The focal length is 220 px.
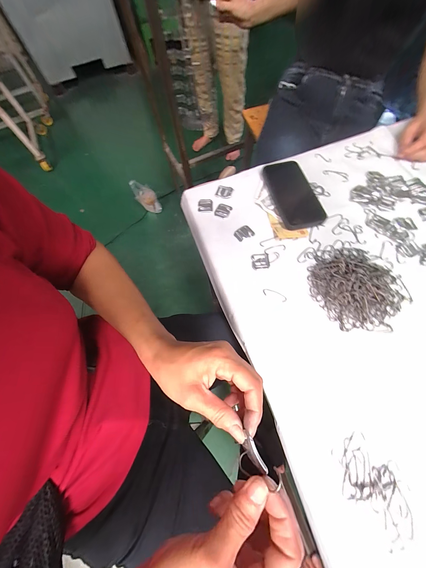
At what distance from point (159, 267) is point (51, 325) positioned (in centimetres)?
115.9

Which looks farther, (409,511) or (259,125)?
(259,125)

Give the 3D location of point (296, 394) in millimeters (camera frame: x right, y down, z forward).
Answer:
(123, 163, 320)

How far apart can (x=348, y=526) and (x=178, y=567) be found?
9.65 inches

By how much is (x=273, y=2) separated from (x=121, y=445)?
4.029 feet

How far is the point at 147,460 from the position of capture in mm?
320

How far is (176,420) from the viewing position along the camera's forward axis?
359mm

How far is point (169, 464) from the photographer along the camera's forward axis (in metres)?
0.328

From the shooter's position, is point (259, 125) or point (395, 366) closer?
point (395, 366)

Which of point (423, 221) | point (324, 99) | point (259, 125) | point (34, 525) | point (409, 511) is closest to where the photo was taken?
point (34, 525)

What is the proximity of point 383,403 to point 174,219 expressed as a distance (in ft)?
4.671

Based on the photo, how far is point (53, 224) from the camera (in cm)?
24.4

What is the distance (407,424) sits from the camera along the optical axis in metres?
0.293

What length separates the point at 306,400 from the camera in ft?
1.037

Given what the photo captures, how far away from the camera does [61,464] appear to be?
0.237 meters

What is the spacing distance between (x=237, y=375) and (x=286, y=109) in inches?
32.06

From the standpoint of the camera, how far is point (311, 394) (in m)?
0.318

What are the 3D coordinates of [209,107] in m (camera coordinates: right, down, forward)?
(-0.022, -1.243, 1.537)

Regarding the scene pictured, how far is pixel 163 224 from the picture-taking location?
1.463 meters

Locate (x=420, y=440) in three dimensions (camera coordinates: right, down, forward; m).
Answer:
(0.270, 0.204, 0.284)

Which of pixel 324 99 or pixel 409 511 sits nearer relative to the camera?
pixel 409 511

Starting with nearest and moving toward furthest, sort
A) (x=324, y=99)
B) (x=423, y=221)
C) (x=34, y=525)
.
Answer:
(x=34, y=525) → (x=423, y=221) → (x=324, y=99)

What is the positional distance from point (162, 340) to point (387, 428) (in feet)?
1.061
